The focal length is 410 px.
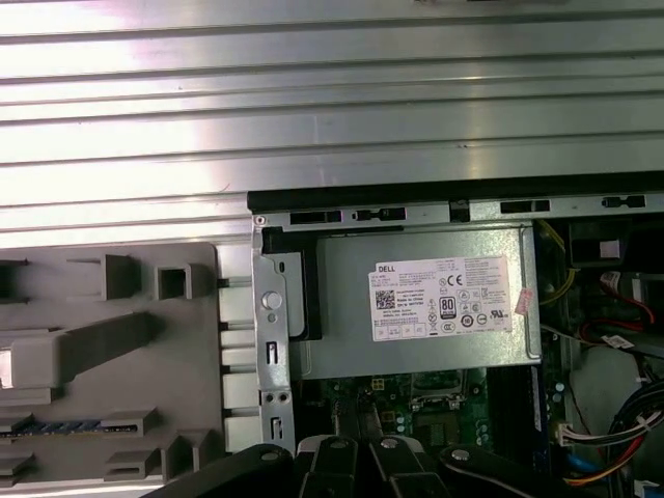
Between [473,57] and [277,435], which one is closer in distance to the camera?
[277,435]

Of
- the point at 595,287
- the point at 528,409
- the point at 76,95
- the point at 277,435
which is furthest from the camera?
the point at 76,95

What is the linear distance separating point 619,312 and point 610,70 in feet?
0.771

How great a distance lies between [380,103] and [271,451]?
35.1 cm

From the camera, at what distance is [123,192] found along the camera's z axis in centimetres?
38.1

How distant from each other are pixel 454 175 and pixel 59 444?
43.8cm

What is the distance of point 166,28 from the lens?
15.24 inches

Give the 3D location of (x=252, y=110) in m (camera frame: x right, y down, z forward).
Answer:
(-0.075, -0.136, 0.387)

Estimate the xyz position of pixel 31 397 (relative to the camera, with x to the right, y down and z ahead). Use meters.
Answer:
(-0.263, 0.126, 0.355)

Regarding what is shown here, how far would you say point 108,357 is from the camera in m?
0.302

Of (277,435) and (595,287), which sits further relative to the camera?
(595,287)

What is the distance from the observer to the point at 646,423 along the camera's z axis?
0.309 metres

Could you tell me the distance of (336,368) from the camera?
0.222 meters

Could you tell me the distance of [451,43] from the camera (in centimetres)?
39.3

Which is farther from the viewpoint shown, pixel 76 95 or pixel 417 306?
pixel 76 95

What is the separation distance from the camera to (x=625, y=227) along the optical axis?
0.229m

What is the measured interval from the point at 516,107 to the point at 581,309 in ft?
0.654

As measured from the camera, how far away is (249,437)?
1.227 feet

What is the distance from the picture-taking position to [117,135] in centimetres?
38.3

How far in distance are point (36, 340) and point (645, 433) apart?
0.425m

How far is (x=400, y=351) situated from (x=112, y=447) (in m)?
0.300

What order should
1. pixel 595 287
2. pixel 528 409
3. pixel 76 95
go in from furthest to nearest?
pixel 76 95
pixel 528 409
pixel 595 287

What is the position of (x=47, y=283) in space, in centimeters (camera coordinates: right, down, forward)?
(-26.0, 2.7, 37.0)
